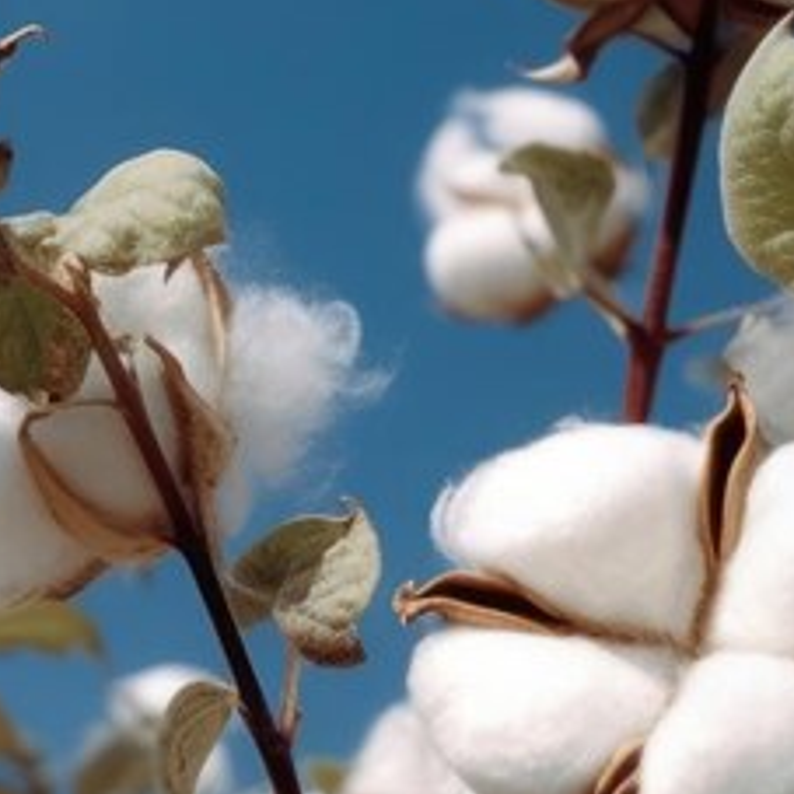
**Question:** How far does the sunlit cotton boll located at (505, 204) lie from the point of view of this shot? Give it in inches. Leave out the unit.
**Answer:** 47.3

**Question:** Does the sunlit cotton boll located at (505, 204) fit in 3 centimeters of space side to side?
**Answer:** nope

